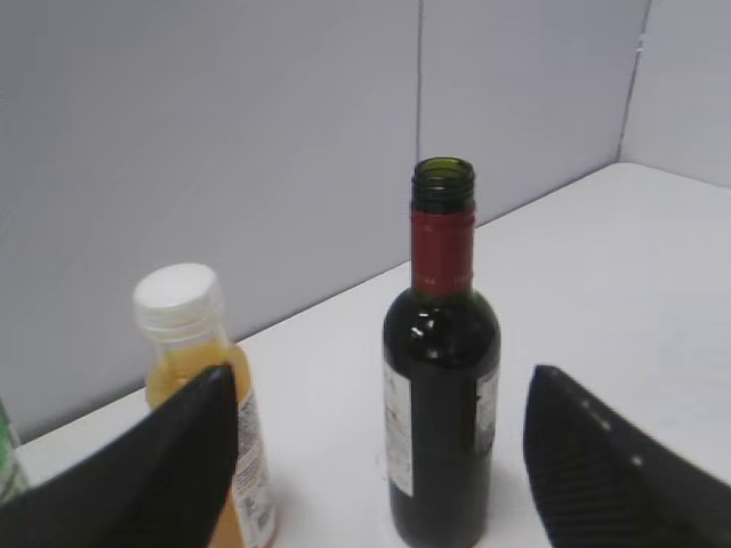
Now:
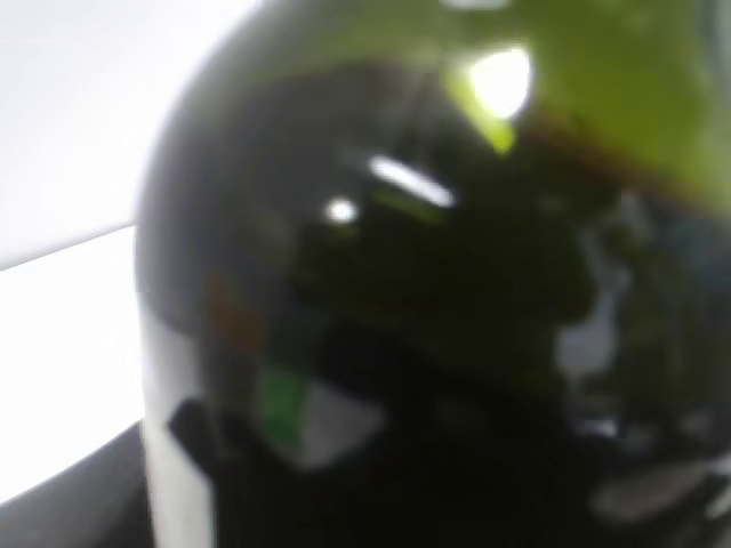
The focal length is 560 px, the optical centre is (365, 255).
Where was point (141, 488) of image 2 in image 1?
on the gripper
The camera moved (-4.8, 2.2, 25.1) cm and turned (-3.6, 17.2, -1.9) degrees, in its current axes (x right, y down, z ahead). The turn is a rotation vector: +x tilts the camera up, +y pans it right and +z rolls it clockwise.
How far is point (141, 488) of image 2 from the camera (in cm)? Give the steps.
In image 1: it moves with the camera, so can't triangulate
Depth by eye ≈ 7.7 cm
